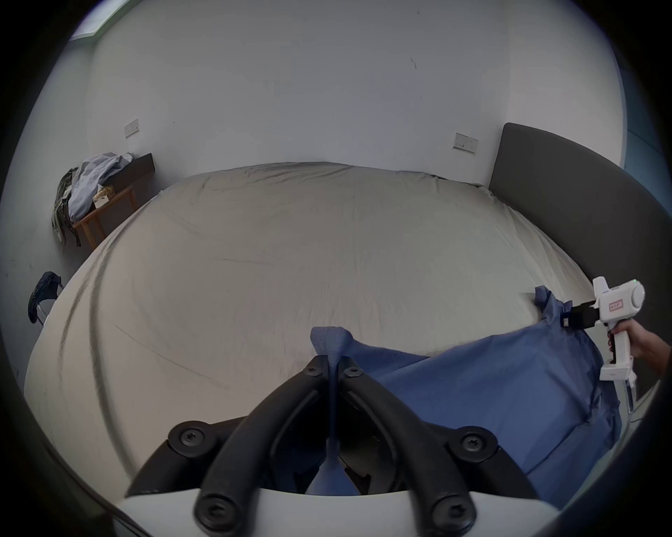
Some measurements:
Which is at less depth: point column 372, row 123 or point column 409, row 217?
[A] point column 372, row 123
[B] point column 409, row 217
B
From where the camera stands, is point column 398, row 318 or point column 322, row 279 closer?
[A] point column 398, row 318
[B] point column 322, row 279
A
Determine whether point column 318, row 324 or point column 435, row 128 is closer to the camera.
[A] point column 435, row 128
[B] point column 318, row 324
B
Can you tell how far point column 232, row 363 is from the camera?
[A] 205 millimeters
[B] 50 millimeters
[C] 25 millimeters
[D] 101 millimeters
A
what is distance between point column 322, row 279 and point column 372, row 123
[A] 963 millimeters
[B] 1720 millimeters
A
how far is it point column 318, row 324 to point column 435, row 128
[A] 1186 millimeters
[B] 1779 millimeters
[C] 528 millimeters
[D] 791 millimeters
A
